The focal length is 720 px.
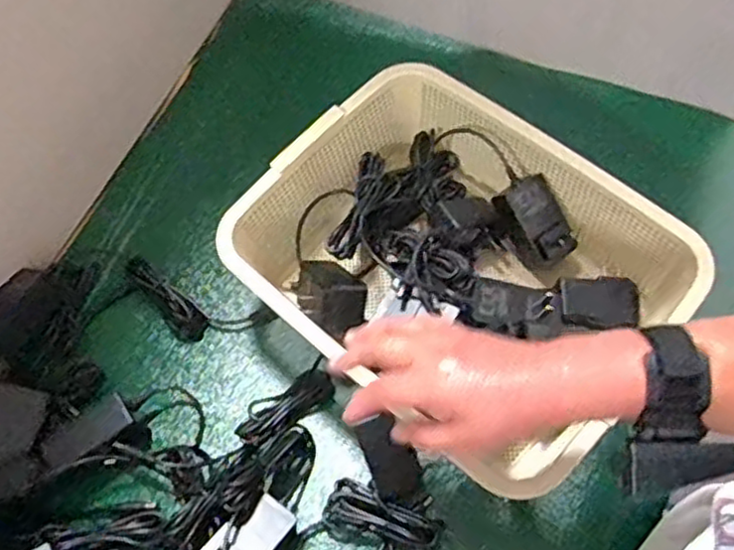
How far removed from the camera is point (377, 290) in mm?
687

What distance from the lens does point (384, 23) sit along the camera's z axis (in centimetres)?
81.8

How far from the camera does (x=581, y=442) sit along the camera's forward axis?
0.51 meters

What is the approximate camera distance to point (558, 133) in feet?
2.70

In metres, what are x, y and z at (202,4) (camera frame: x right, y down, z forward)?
(-0.184, -0.303, 0.817)

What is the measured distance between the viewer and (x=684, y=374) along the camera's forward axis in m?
0.39

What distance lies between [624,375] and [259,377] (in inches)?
14.26

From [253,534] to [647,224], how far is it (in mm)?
407

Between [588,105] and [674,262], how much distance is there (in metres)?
0.27

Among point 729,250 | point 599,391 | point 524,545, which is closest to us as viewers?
point 599,391

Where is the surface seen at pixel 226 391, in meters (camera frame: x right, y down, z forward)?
(-0.128, 0.107, 0.668)

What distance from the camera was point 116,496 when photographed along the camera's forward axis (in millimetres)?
613

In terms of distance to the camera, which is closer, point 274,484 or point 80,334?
point 274,484

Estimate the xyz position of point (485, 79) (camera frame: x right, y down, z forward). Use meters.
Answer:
(0.135, -0.223, 0.816)

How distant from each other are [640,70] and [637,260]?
22.9cm

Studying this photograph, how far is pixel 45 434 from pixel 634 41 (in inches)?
25.87

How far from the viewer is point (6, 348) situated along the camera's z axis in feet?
2.14

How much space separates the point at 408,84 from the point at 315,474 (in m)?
0.37

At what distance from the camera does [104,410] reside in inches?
25.33

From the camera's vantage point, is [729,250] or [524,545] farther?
[729,250]

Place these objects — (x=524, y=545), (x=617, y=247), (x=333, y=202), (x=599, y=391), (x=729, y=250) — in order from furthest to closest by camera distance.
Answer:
1. (x=729, y=250)
2. (x=333, y=202)
3. (x=617, y=247)
4. (x=524, y=545)
5. (x=599, y=391)

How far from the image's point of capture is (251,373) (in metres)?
0.67

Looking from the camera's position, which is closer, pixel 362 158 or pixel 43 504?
pixel 43 504
